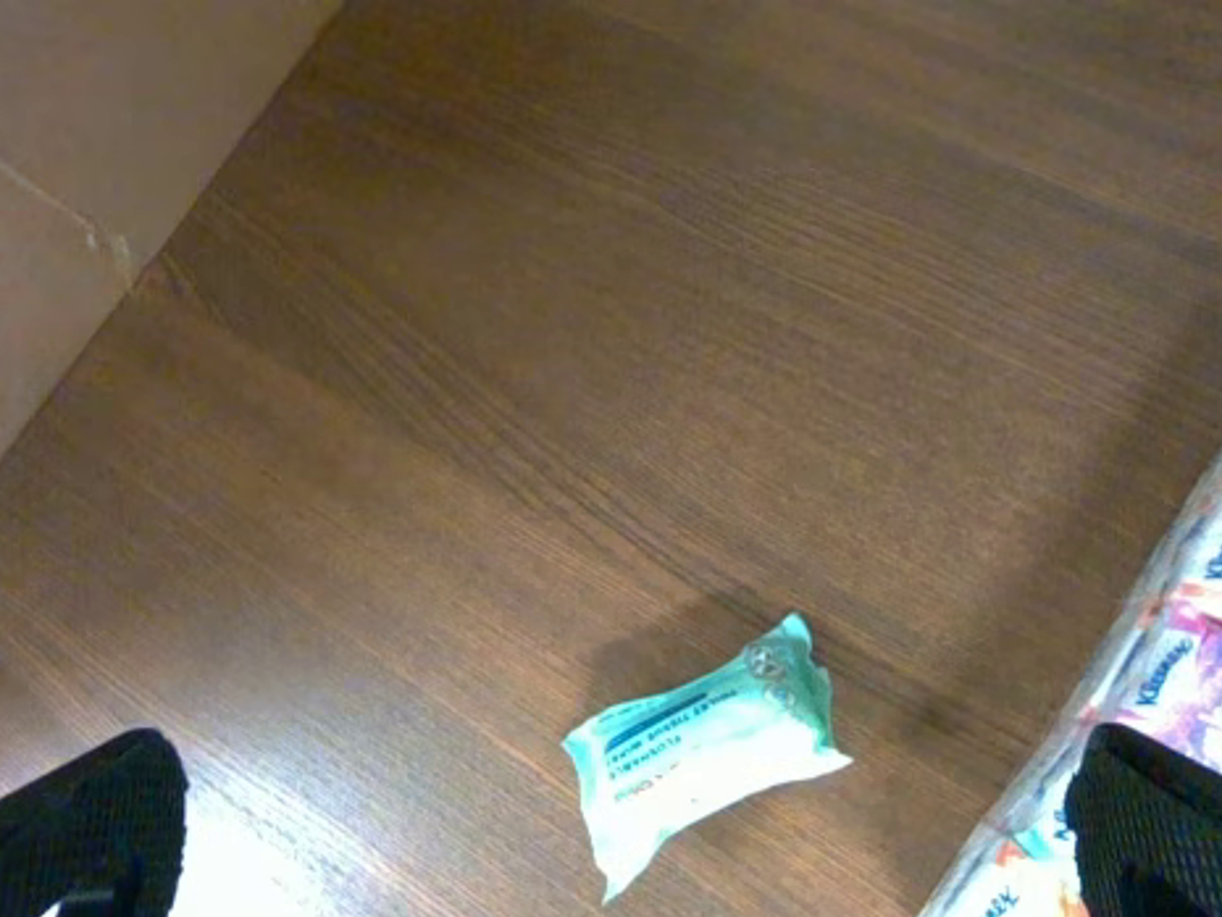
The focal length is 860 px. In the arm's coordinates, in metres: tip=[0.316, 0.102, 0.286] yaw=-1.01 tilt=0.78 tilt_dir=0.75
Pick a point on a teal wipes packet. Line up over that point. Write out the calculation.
Teal wipes packet: at (692, 747)
Spot straight below the gripper: (770, 756)
Error right in the image ≈ -0.030 m
Error up in the image ≈ 0.003 m
Image right, in the arm's axes = (cos(yaw), sin(yaw)) = (cos(-1.01), sin(-1.01)) = (0.532, -0.847)
Image up, in the arm's axes = (-sin(yaw), cos(yaw)) = (0.847, 0.532)
Move = error right · image right + error up · image up = -0.030 · (0.532, -0.847) + 0.003 · (0.847, 0.532) = (-0.013, 0.027) m
Goal = tip + move = (0.316, 0.102) + (-0.013, 0.027) = (0.303, 0.129) m
Distance to move = √((-0.013)² + 0.027²) = 0.030 m
Lined up already (within 0.02 m)? 0.030 ≥ 0.02, so no
